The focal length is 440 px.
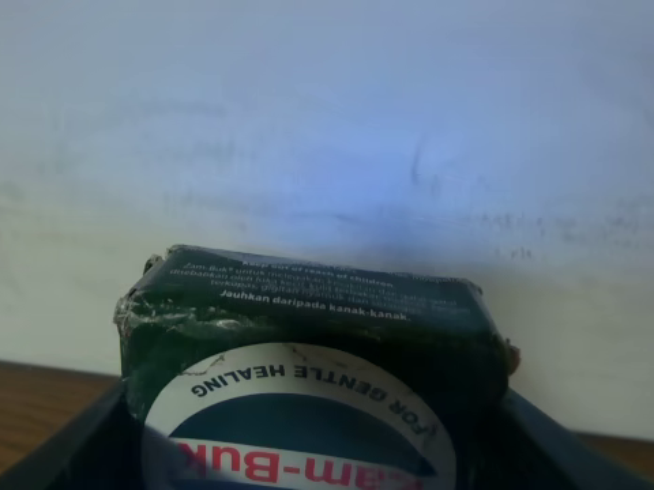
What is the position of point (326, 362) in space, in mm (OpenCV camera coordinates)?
(0, 18, 67)

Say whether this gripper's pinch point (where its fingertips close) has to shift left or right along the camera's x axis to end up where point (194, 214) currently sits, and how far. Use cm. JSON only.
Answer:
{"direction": "left", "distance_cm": 4.5}

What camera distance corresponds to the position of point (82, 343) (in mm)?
249

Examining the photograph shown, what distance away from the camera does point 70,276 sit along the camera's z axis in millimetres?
211

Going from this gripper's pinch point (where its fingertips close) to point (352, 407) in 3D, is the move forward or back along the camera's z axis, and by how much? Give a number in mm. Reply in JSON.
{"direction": "back", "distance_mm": 25}

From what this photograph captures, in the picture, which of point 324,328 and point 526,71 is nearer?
point 324,328

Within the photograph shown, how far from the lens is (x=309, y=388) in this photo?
0.223 feet

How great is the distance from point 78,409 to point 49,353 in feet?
0.130

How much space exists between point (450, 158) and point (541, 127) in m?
0.027

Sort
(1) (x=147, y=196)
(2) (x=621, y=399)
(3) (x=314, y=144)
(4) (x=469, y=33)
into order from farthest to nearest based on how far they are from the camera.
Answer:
(2) (x=621, y=399), (1) (x=147, y=196), (3) (x=314, y=144), (4) (x=469, y=33)

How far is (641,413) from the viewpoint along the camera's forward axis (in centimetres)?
22.5

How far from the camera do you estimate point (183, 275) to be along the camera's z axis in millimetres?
74

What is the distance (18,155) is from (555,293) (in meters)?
0.220

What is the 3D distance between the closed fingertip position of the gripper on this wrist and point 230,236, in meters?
0.096

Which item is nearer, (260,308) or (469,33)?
(260,308)

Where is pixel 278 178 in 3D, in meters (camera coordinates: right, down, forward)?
(-0.018, -0.024, 0.160)

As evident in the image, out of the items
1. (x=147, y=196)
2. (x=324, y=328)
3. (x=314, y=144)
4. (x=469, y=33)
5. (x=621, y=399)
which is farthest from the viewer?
(x=621, y=399)

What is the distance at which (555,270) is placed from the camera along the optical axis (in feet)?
0.559

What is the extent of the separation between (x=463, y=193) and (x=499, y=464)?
3.89 inches

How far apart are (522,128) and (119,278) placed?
7.12 inches

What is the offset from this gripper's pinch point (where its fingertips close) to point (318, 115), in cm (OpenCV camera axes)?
(0.5, -7.7, 4.9)

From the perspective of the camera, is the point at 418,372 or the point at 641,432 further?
the point at 641,432

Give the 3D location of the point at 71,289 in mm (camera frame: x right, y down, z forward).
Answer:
(-132, 23, 217)

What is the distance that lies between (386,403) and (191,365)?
3.1 centimetres

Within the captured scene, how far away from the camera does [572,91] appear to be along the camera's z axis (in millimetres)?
132

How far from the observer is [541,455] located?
63 mm

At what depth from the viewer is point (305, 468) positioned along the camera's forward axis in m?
0.074
